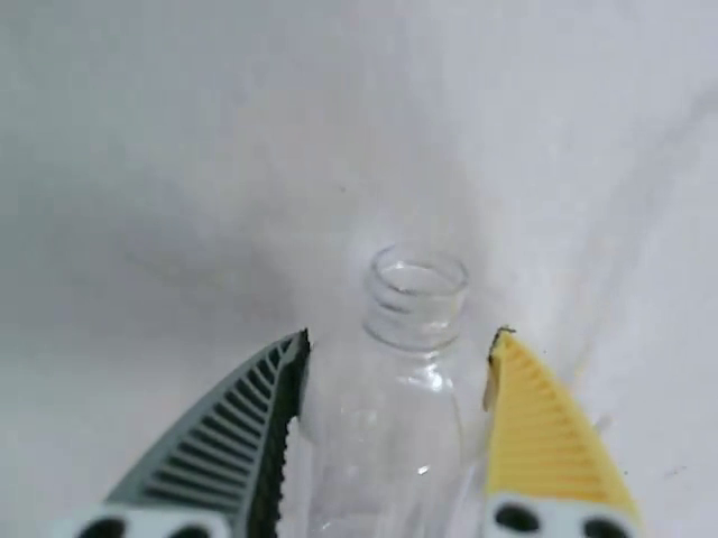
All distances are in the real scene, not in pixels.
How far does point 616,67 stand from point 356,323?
0.078 meters

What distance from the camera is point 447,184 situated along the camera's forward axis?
11.1 cm

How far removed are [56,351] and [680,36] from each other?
0.518 feet

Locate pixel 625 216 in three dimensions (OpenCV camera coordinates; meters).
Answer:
(0.060, -0.012, 0.116)

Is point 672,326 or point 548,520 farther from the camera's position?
point 672,326

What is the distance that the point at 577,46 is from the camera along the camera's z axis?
9.9 centimetres

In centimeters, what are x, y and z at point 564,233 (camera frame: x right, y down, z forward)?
(4.7, -0.9, 11.8)

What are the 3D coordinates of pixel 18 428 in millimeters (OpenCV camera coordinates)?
(-96, 45, 143)

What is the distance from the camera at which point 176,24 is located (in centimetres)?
9.5

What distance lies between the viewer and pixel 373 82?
10.1 cm

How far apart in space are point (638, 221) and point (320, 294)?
76 millimetres

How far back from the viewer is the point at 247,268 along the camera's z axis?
0.120 metres

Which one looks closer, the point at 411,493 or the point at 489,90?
the point at 489,90

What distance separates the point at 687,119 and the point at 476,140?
0.144 ft

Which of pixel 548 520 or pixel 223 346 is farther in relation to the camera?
pixel 223 346

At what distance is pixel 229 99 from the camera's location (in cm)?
10.2

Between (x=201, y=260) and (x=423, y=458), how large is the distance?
80mm

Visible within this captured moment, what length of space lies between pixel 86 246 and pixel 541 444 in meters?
0.105

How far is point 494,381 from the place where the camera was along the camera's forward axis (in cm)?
11.4

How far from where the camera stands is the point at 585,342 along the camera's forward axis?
0.434ft

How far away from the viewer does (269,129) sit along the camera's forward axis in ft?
0.344
